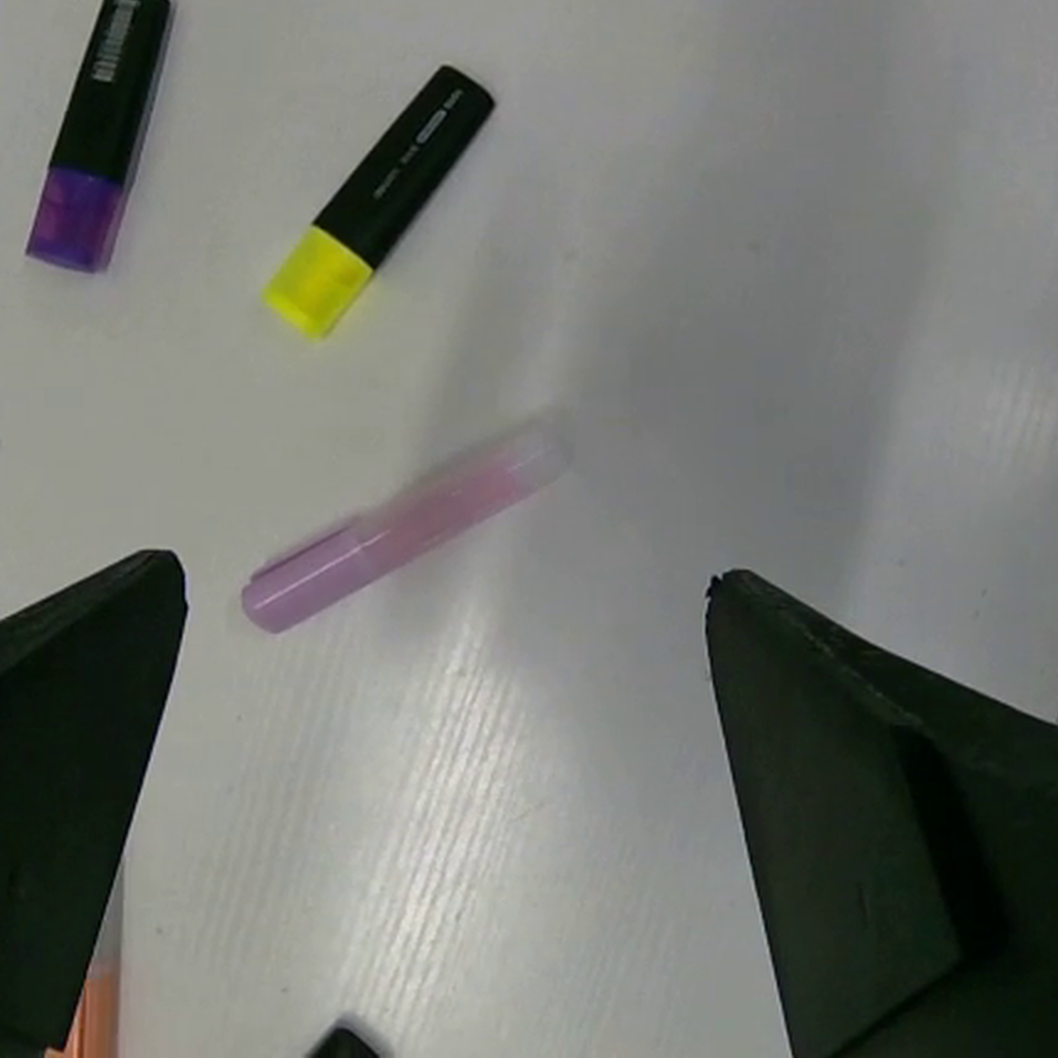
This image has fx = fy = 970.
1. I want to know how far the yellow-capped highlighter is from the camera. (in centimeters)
From the viewpoint of this photo, the yellow-capped highlighter is 33 cm away.
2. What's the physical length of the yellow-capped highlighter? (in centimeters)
The true length of the yellow-capped highlighter, not its pixel size, is 10 cm.
